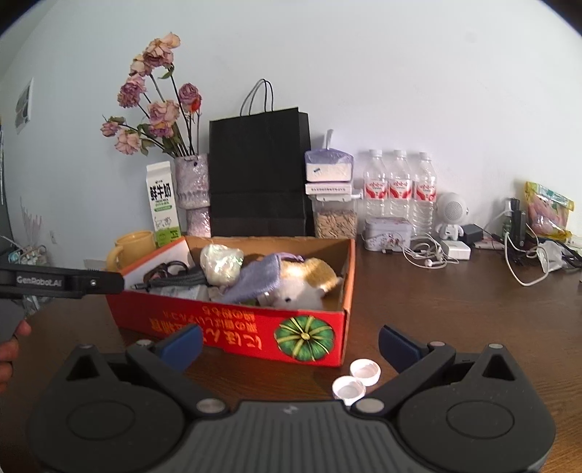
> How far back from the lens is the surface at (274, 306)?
321 mm.
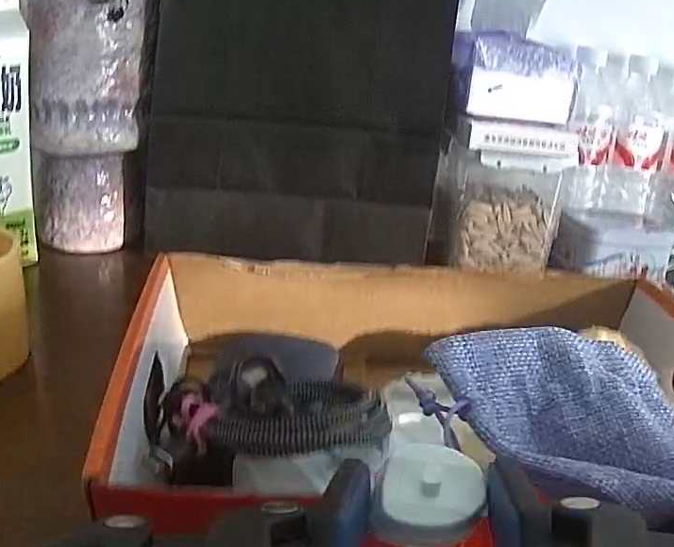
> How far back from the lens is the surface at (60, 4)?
536 mm.
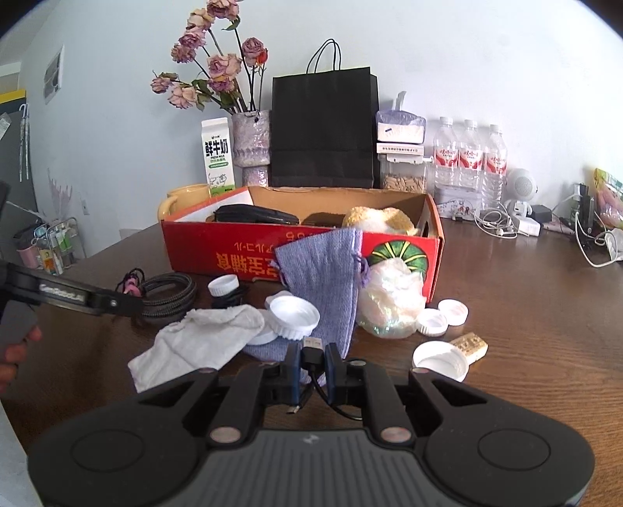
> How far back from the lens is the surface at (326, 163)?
640 mm.
